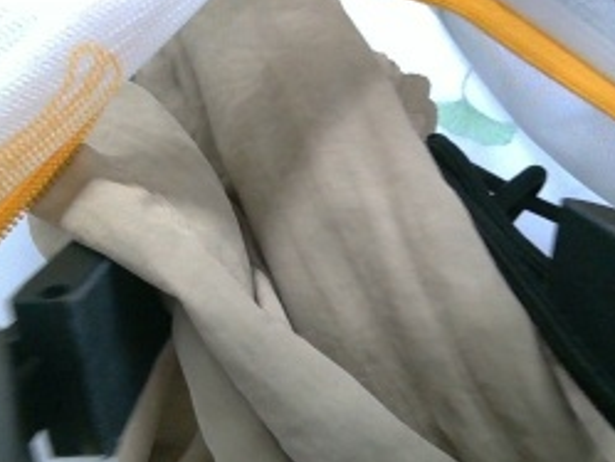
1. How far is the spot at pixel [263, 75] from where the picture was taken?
The spot at pixel [263, 75] sits about 10.5 cm away.
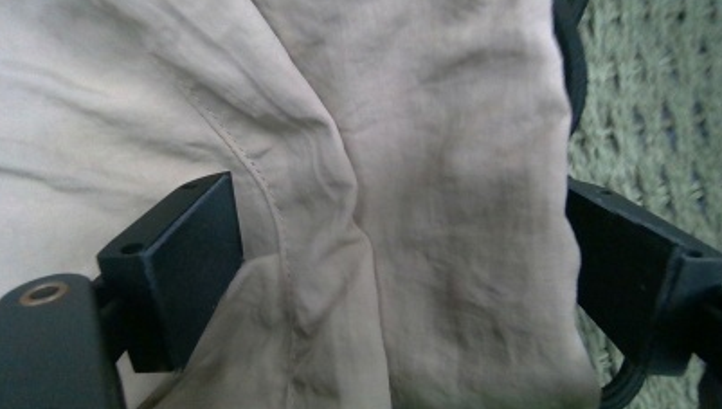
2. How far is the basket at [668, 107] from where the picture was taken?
The basket at [668, 107] sits about 12.9 cm away.
